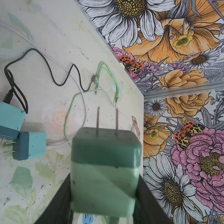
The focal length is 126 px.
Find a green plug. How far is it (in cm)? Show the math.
Position in the image: (104, 164)
Edge pixels: (71, 164), (140, 167)
Span in pixels = sqrt((140 - 71)**2 + (167 - 164)**2) = 69 px
Real span ~ 3.9 cm
Depth = focal length * real span / span in pixels = 126 * 3.9 / 69 = 7.1 cm
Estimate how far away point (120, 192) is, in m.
0.073
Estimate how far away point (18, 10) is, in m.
0.239
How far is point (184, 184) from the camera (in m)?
0.621
